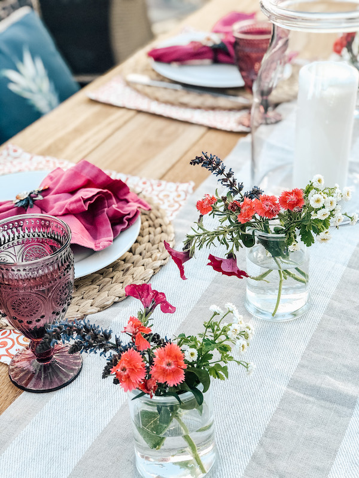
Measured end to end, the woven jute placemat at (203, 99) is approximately 0.3 meters.
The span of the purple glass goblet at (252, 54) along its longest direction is 0.2 meters.
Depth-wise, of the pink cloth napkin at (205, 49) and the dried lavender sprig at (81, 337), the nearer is the dried lavender sprig.
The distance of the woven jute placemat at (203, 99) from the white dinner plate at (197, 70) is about 0.1 meters.
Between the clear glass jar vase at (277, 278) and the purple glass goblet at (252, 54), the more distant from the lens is the purple glass goblet.
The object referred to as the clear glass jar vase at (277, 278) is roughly 0.1 meters long.
